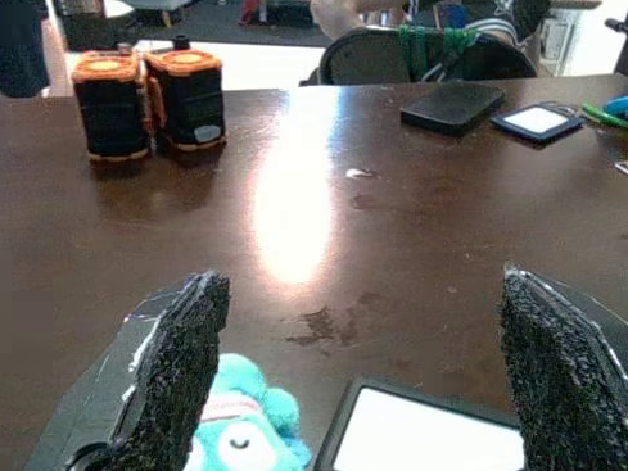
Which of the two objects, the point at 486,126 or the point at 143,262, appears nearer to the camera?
the point at 143,262

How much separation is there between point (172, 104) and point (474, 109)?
339 mm

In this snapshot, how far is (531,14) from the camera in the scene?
1.133 m

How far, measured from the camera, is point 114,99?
1.531ft

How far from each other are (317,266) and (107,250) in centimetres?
15.6

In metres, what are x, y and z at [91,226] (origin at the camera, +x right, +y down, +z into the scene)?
(-0.176, -0.007, 0.409)

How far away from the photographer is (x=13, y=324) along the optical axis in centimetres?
31.7

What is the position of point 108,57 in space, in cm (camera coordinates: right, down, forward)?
(-19.6, -17.0, 49.2)

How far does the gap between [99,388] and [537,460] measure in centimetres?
7.3

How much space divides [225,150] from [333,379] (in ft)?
1.007

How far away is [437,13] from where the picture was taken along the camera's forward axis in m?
1.208

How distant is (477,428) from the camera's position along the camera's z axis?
258 mm

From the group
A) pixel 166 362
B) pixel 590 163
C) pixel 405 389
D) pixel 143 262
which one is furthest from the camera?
pixel 590 163

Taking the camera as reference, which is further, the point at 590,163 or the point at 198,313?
the point at 590,163

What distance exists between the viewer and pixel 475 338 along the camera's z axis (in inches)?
12.51

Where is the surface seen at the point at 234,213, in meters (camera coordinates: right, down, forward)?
(-0.066, -0.017, 0.431)

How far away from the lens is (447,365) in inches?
11.78

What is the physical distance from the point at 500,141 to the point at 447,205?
0.164 meters

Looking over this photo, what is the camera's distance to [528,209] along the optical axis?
0.449 meters

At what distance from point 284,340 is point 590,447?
0.806 ft

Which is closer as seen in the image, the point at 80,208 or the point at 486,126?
the point at 80,208

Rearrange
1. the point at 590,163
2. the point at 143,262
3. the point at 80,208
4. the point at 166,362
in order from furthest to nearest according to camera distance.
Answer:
the point at 590,163 → the point at 80,208 → the point at 143,262 → the point at 166,362

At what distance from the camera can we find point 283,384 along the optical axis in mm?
284
